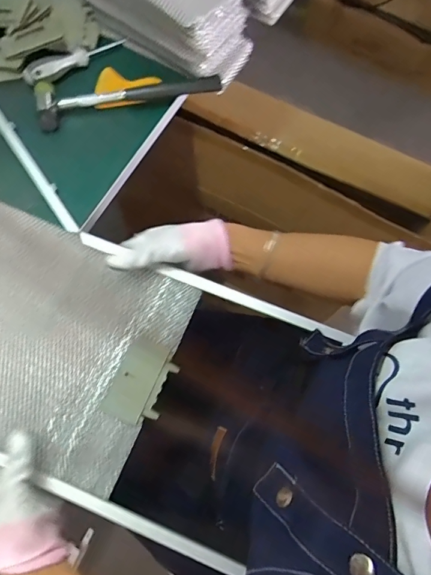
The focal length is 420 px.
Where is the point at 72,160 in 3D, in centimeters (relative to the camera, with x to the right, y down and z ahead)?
(-20.2, -17.9, 58.8)

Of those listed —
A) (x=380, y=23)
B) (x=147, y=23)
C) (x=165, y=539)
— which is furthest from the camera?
(x=380, y=23)

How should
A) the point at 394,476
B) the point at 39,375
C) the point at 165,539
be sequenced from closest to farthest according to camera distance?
1. the point at 394,476
2. the point at 165,539
3. the point at 39,375

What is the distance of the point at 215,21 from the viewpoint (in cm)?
51.8

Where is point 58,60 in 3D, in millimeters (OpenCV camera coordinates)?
(-208, -302, 552)

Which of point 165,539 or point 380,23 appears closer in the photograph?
point 165,539

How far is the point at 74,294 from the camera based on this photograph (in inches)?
18.62

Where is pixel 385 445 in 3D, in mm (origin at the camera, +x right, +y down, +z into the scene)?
(118, 110, 289)

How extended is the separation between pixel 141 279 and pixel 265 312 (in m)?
0.145

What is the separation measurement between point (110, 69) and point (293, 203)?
0.333 metres

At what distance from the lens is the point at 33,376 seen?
0.446 m

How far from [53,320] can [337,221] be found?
0.449 metres

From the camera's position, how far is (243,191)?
69.4cm

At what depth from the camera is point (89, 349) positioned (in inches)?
17.95

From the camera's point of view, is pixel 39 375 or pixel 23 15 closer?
pixel 39 375

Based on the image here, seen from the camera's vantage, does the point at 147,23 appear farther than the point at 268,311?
Yes

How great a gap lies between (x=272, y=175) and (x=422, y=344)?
40.4cm

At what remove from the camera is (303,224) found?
698 millimetres

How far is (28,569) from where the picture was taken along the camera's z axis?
1.122ft

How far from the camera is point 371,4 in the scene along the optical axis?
4.869ft

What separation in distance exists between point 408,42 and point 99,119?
1331 millimetres

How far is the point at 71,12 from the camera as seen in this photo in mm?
584

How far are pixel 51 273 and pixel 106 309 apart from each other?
78mm
